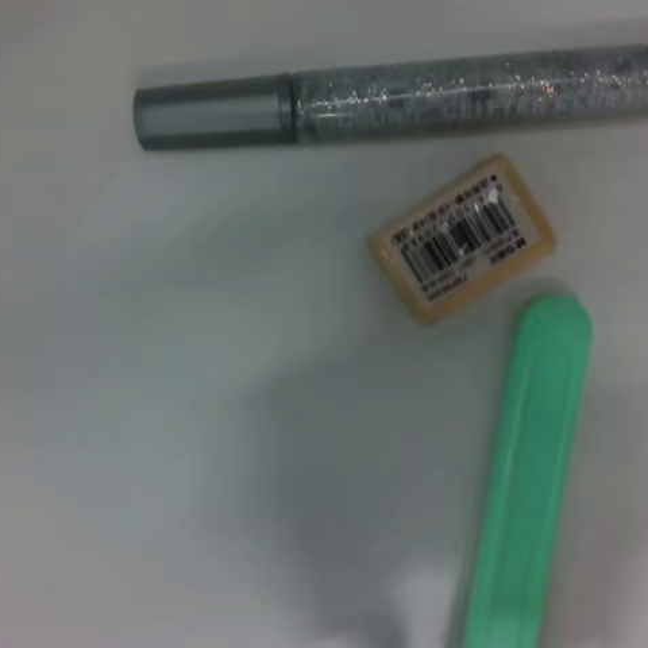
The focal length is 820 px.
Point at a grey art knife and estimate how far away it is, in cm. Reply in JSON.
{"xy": [421, 96], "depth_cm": 16.1}
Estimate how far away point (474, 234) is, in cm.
16.4
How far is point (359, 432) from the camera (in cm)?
18.0
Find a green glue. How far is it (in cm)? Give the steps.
Pixel: (529, 458)
Edge pixels: (492, 467), (566, 479)
Size in the image = sqrt((566 - 492)**2 + (479 - 467)**2) = 75 px
Real size ~ 1.5 cm
Distance from the camera = focal length * real size / size in the image = 820 * 1.5 / 75 = 16.4 cm
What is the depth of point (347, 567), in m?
0.183
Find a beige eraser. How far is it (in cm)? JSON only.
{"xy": [462, 239], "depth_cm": 16.4}
